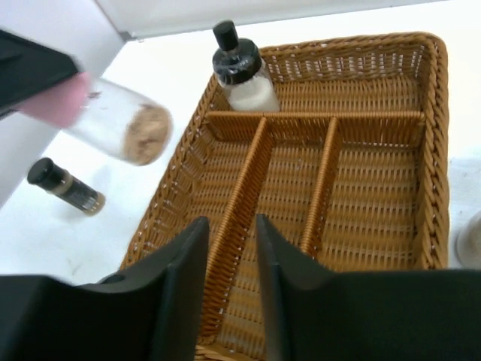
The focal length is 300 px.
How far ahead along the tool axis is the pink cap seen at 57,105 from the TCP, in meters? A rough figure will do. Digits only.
0.09
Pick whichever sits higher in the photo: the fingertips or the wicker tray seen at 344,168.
the wicker tray seen at 344,168
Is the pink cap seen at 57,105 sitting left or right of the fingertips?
left
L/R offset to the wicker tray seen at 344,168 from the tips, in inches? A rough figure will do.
5 to the right
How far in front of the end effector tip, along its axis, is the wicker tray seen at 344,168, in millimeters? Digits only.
151
